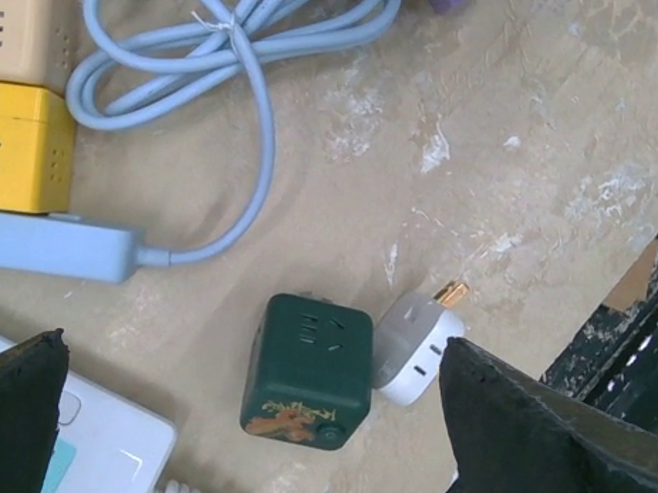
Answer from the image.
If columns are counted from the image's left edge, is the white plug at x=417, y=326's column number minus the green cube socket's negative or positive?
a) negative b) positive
b)

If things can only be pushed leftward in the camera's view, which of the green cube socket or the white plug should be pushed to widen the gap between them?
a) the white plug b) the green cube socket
b)

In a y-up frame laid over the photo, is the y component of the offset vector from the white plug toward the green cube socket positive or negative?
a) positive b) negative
b)

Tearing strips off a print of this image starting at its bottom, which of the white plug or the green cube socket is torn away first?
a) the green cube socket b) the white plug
a)

